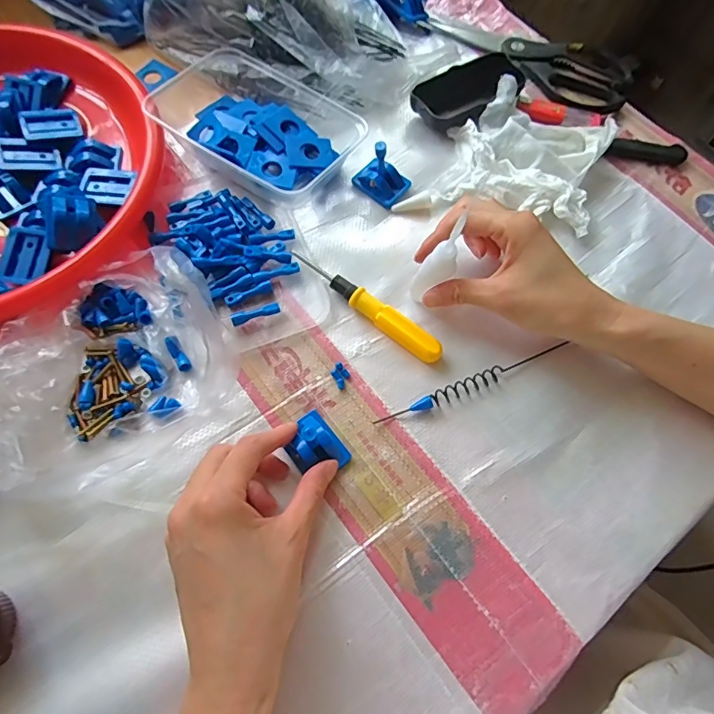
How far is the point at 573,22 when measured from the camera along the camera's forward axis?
4.143 feet

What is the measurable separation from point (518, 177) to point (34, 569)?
469 millimetres

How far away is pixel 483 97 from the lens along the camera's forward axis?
1.594ft

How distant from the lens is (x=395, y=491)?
1.067ft

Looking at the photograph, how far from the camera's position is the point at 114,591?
297 millimetres

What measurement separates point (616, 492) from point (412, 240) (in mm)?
247

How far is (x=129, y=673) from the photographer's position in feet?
0.910

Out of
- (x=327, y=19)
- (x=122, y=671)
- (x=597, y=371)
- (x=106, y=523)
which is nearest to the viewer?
(x=122, y=671)

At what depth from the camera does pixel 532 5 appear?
1153 mm

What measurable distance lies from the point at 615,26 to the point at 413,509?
1670 millimetres

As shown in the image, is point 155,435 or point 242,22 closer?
point 155,435

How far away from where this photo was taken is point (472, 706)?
0.917 feet

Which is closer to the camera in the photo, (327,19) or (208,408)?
(208,408)

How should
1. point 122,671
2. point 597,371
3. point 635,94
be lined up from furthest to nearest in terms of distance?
1. point 635,94
2. point 597,371
3. point 122,671

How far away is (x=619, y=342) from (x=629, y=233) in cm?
15.8

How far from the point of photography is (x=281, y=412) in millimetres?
344

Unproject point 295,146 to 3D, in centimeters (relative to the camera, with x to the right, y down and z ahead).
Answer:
(-5.4, -18.6, 42.0)

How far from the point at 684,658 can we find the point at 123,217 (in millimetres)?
544

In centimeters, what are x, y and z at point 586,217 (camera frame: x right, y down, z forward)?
(19.8, -12.0, 40.9)

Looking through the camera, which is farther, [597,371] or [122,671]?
[597,371]

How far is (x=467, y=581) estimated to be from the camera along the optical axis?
0.994 feet

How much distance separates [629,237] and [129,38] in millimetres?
523

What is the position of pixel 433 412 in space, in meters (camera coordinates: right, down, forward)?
(0.056, 0.041, 0.350)
